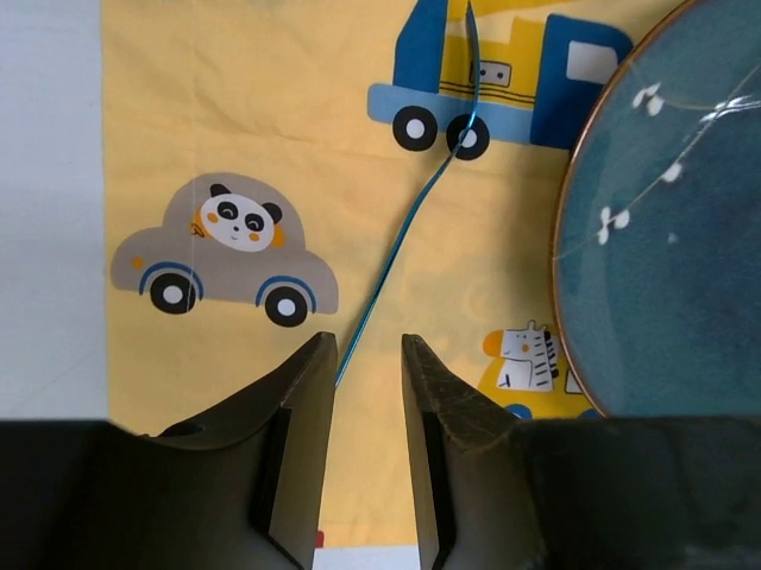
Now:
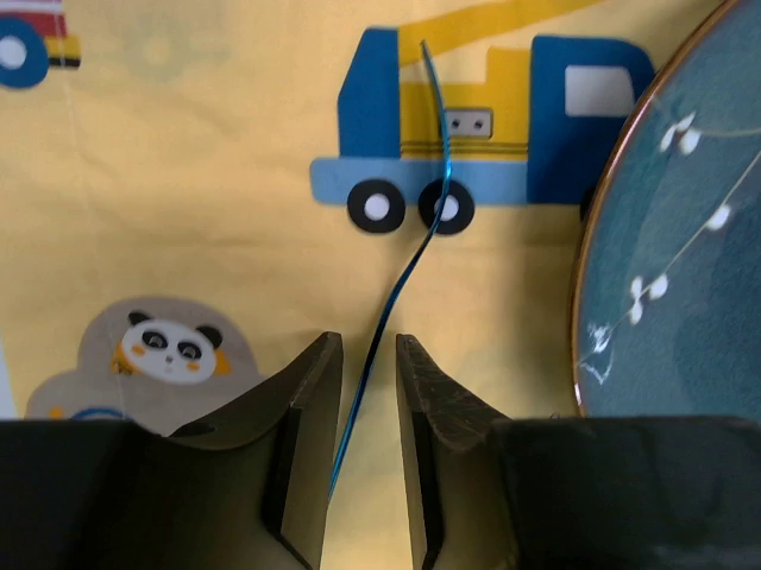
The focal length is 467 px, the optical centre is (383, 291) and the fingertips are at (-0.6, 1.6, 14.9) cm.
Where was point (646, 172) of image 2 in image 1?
[620, 122]
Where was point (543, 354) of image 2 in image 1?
[528, 267]
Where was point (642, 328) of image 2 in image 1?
[607, 249]
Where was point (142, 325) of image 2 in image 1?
[219, 197]
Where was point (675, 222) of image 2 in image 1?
[638, 170]
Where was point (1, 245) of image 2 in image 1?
[122, 116]
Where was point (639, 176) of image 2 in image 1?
[615, 123]
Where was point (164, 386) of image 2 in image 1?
[228, 251]
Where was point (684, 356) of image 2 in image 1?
[637, 280]
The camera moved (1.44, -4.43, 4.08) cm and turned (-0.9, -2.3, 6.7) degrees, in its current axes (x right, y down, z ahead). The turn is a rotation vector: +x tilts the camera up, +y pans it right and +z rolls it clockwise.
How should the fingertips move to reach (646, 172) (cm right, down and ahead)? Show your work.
Same point in image 1: (620, 122)
Lens distortion: small
Without the rotation = (620, 122) rotated by (0.9, 2.3, -6.7) degrees = (623, 82)
Parallax in y = 82 - 172 = -90 px
Pixels from centre = 82 - 291 = -209 px
Depth = (focal length · move down - pixels from centre · move ahead) / parallax = (467 · (-4.43) - (-209) · 4.08) / (-90) = (-2068.81 - (-852.72)) / (-90) = -1216.09 / (-90) = 13.5 cm
Right of the camera = (x - centre x) · depth / focal length = (646 - 383) · 13.5 / 467 = 7.6 cm
Down from the camera = (y - centre y) · depth / focal length = (172 - 291) · 13.5 / 467 = -3.4 cm
From the fingertips = (right, down, depth) - fingertips = (7.6, -3.4, 13.5) - (-0.6, 1.6, 14.9) = (8.2, -5.0, -1.4) cm
Between the fingers? no
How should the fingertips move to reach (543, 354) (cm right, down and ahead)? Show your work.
Same point in image 1: (528, 267)
Lens distortion: small
Without the rotation = (528, 267) rotated by (0.9, 2.3, -6.7) degrees = (545, 241)
Parallax in y = 241 - 354 = -113 px
Pixels from centre = 241 - 291 = -50 px
Depth = (focal length · move down - pixels from centre · move ahead) / parallax = (467 · (-4.43) - (-50) · 4.08) / (-113) = (-2068.81 - (-204)) / (-113) = -1864.81 / (-113) = 16.5 cm
Right of the camera = (x - centre x) · depth / focal length = (543 - 383) · 16.5 / 467 = 5.7 cm
Down from the camera = (y - centre y) · depth / focal length = (354 - 291) · 16.5 / 467 = 2.2 cm
From the fingertips = (right, down, depth) - fingertips = (5.7, 2.2, 16.5) - (-0.6, 1.6, 14.9) = (6.3, 0.6, 1.6) cm
Between the fingers? no
